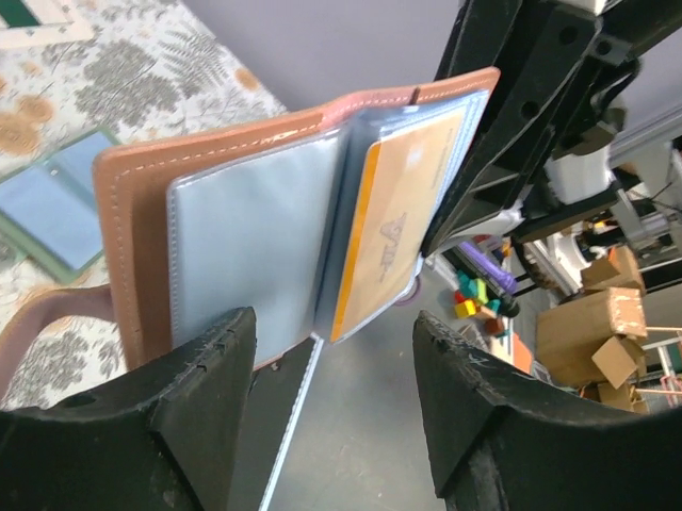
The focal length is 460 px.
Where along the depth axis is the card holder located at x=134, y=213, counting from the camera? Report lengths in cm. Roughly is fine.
Roughly 10 centimeters.

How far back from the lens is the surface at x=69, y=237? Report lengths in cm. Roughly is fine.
Roughly 41 centimeters.

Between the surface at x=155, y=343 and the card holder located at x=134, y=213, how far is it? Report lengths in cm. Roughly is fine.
Roughly 4 centimeters.

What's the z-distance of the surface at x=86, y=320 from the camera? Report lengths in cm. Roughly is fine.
Roughly 40 centimeters.

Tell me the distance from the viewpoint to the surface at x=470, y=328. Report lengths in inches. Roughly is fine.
Roughly 34 inches.

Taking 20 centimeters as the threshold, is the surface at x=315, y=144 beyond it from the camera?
No.

